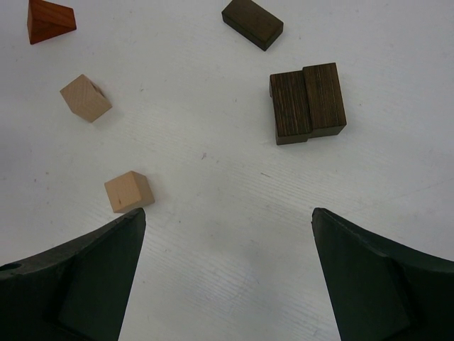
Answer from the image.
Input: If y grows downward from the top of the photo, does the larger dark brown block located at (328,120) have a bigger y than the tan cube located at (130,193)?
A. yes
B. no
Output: B. no
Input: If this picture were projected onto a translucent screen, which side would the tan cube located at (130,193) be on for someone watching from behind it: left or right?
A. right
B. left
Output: A. right
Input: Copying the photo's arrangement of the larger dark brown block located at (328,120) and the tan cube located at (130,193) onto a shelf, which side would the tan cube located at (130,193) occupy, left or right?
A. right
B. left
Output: B. left
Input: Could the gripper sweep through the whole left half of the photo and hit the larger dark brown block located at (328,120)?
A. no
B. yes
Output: A. no
